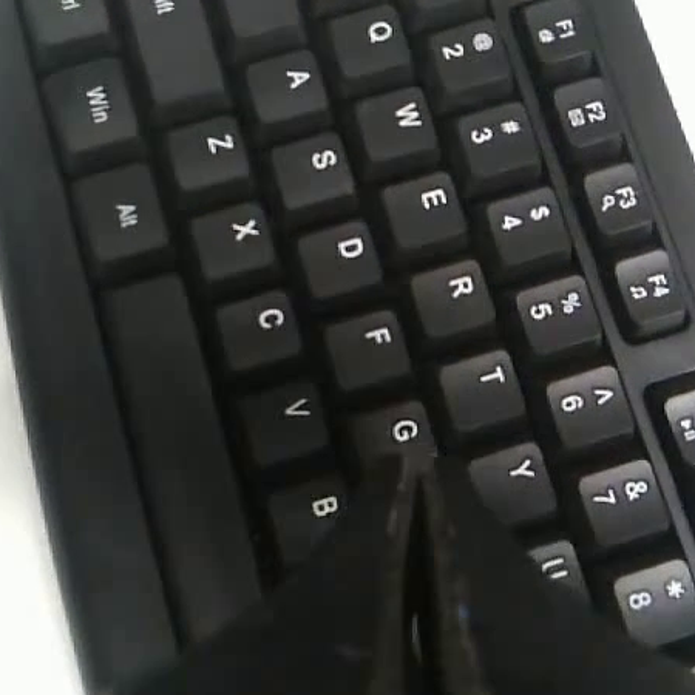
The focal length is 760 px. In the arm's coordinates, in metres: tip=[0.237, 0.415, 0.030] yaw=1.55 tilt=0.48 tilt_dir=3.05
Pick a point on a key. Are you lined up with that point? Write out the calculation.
Key: pixel (173, 45)
Going straight down, the gripper lands at: (409, 535)
Error right in the picture ≈ -0.049 m
Error up in the picture ≈ 0.097 m
Picture right, in the arm's axes = (cos(yaw), sin(yaw)) = (cos(1.55), sin(1.55)) = (0.021, 1.000)
Picture up, in the arm's axes = (-sin(yaw), cos(yaw)) = (-1.000, 0.021)
Move = error right × picture right + error up × picture up = -0.049 × (0.021, 1.000) + 0.097 × (-1.000, 0.021) = (-0.098, -0.047) m
Goal = tip + move = (0.237, 0.415) + (-0.098, -0.047) = (0.139, 0.368) m
Distance to move = √((-0.098)² + (-0.047)²) = 0.109 m
Lined up (within 0.02 m)? 0.109 ≥ 0.02, so no
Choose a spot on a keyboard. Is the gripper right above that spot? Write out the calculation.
Keyboard: pixel (314, 238)
Going straight down, the gripper lands at: (409, 535)
Error right in the picture ≈ -0.019 m
Error up in the picture ≈ 0.057 m
Picture right, in the arm's axes = (cos(yaw), sin(yaw)) = (cos(1.55), sin(1.55)) = (0.021, 1.000)
Picture up, in the arm's axes = (-sin(yaw), cos(yaw)) = (-1.000, 0.021)
Move = error right × picture right + error up × picture up = -0.019 × (0.021, 1.000) + 0.057 × (-1.000, 0.021) = (-0.057, -0.018) m
Goal = tip + move = (0.237, 0.415) + (-0.057, -0.018) = (0.180, 0.397) m
Distance to move = √((-0.057)² + (-0.018)²) = 0.060 m
Lined up (within 0.02 m)? 0.060 ≥ 0.02, so no
